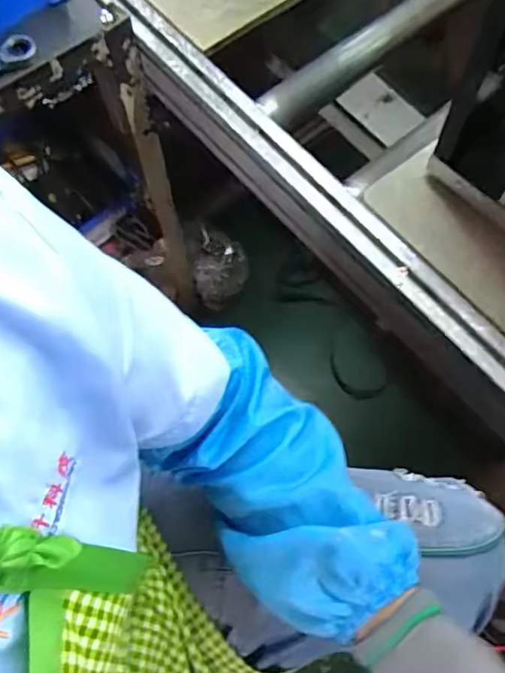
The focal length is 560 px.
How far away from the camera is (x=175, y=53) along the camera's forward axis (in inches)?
27.04

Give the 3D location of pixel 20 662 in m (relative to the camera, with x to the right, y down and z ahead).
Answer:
(-0.104, 0.148, 0.250)

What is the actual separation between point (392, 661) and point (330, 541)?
81mm

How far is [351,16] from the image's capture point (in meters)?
1.006

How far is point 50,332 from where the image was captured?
23.8 centimetres

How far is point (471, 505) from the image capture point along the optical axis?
43.3 cm

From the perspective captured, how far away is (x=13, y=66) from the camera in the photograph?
651 mm

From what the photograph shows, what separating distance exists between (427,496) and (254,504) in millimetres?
148

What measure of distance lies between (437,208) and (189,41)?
35.2 cm

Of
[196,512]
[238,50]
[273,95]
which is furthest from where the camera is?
[238,50]

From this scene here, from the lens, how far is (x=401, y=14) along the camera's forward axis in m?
0.703

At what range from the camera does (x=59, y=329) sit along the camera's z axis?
240mm

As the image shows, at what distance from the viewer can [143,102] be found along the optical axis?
782 mm

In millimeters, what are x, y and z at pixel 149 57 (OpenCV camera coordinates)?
(-121, -330, 704)

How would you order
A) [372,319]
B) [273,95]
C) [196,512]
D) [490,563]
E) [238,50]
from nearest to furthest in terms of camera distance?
[490,563]
[196,512]
[273,95]
[238,50]
[372,319]

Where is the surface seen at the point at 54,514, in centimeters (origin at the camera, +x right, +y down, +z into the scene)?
(-9.3, 8.6, 26.7)

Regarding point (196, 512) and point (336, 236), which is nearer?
point (196, 512)

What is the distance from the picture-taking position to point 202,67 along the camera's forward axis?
67.1 centimetres

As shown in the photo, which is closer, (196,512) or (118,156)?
(196,512)

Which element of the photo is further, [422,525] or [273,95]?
[273,95]

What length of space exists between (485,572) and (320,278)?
1020 mm

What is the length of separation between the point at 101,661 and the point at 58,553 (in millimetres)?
95

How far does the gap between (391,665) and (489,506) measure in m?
0.167
